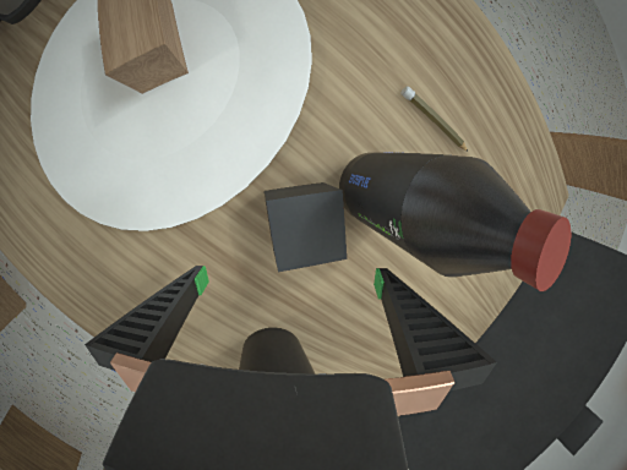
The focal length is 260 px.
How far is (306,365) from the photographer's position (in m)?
0.210

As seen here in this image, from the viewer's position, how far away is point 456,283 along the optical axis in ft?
0.971

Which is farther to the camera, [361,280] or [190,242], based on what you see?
[361,280]

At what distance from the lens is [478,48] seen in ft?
0.692

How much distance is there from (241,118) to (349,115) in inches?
3.59

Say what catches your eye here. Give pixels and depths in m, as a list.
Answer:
- bottle (454,216): 0.100 m
- block (140,43): 0.102 m
- pencil (432,116): 0.216 m
- plate (174,123): 0.176 m
- cube (306,225): 0.177 m

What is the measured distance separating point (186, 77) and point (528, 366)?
66.2 cm

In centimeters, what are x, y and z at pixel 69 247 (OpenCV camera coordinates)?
(-24.4, 1.3, 18.2)

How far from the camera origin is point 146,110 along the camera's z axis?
0.548 ft

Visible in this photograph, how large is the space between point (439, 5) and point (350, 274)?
318mm

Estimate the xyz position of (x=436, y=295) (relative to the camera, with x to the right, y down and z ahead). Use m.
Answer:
(0.151, 0.075, 0.293)

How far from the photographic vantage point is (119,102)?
158 millimetres

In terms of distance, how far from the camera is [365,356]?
29.6cm

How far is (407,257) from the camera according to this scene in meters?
0.265

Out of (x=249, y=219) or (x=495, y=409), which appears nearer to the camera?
(x=249, y=219)

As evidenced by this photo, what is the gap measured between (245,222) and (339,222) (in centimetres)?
8.4

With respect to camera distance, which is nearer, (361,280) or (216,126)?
(216,126)

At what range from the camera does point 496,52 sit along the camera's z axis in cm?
21.6
